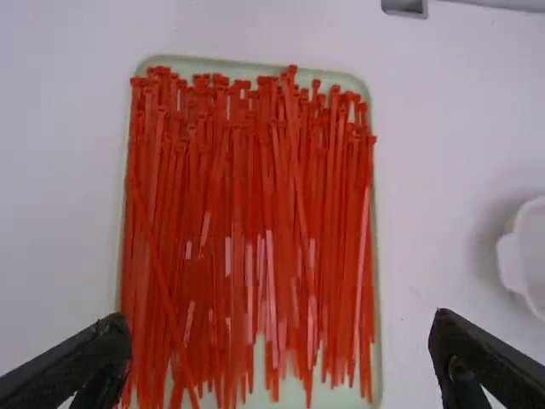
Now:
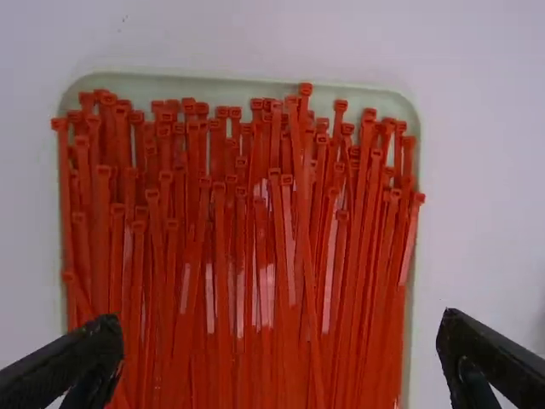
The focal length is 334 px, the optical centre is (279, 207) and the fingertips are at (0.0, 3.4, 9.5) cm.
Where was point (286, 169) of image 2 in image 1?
[281, 119]
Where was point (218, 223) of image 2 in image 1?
[235, 150]
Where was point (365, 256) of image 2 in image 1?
[338, 176]
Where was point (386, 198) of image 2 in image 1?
[350, 140]
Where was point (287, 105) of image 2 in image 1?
[281, 78]
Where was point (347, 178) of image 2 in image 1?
[322, 127]
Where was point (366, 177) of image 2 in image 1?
[335, 127]
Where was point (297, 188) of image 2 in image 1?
[288, 131]
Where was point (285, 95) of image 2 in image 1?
[280, 73]
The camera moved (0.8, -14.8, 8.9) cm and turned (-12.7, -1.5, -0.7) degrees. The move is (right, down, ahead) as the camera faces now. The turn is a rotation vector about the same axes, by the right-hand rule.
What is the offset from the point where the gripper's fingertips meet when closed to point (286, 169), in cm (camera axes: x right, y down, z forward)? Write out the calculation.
Match in image 1: (281, 119)
Lens distortion: small
With the camera's turn undone = (281, 119) rotated by (12.7, 1.5, 0.7) degrees = (292, 33)
Disparity in y = 33 − 169 = -136 px
Pixels from centre = 33 − 207 = -174 px
Depth = (focal length × move down − pixels from centre × move ahead) / disparity = (334 × (-14.8) − (-174) × 8.9) / (-136) = (-4943.2 − (-1548.6)) / (-136) = -3394.6 / (-136) = 25.0 cm
Right of the camera = (x − centre x) × depth / focal length = (286 − 279) × 25.0 / 334 = 0.5 cm
Down from the camera = (y − centre y) × depth / focal length = (169 − 207) × 25.0 / 334 = -2.8 cm
From the fingertips = (right, down, depth) − fingertips = (0.5, -2.8, 25.0) − (0.0, 3.4, 9.5) = (0.5, -6.2, 15.5) cm
Would the fingertips close on that exact spot? no
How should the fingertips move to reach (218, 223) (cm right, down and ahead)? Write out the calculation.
Match in image 1: (235, 150)
Lens distortion: small
With the camera's turn undone = (235, 150) rotated by (12.7, 1.5, 0.7) degrees = (243, 69)
Disparity in y = 69 − 223 = -154 px
Pixels from centre = 69 − 207 = -138 px
Depth = (focal length × move down − pixels from centre × move ahead) / disparity = (334 × (-14.8) − (-138) × 8.9) / (-154) = (-4943.2 − (-1228.2)) / (-154) = -3715 / (-154) = 24.1 cm
Right of the camera = (x − centre x) × depth / focal length = (218 − 279) × 24.1 / 334 = -4.4 cm
Down from the camera = (y − centre y) × depth / focal length = (223 − 207) × 24.1 / 334 = 1.2 cm
From the fingertips = (right, down, depth) − fingertips = (-4.4, 1.2, 24.1) − (0.0, 3.4, 9.5) = (-4.4, -2.2, 14.6) cm
Would the fingertips close on that exact spot? no
